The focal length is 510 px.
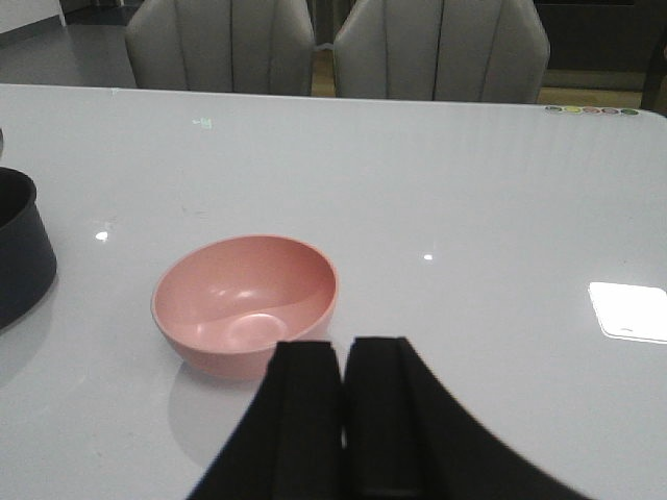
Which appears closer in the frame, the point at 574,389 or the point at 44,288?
the point at 574,389

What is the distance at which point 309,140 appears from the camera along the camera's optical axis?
738mm

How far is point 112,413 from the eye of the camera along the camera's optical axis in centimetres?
35.5

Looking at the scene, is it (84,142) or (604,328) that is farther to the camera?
(84,142)

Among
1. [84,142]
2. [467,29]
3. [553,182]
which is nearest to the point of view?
[553,182]

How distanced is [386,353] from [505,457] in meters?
0.038

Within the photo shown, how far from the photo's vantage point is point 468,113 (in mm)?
815

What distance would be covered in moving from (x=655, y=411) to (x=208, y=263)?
0.337m

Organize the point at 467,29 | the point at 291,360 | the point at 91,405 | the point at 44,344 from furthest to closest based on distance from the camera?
the point at 467,29 > the point at 44,344 > the point at 91,405 > the point at 291,360

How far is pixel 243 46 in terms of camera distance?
1331 millimetres

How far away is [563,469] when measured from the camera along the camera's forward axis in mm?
316

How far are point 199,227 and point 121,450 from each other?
26.3 cm

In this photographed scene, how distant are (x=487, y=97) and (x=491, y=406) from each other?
38.71 inches

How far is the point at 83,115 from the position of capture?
83.0cm

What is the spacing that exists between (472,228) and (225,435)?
328 millimetres

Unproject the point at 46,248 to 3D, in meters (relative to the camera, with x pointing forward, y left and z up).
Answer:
(0.460, 0.252, -0.009)

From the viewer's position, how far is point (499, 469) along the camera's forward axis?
72 mm

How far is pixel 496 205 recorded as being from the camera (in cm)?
57.7

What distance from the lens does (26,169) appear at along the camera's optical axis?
671 mm

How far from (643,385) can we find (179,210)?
1.524ft

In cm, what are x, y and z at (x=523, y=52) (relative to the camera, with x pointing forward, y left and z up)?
(110.1, -41.1, 39.4)

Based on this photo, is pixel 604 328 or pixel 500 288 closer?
pixel 604 328

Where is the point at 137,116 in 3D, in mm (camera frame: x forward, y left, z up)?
(822, 308, 194)
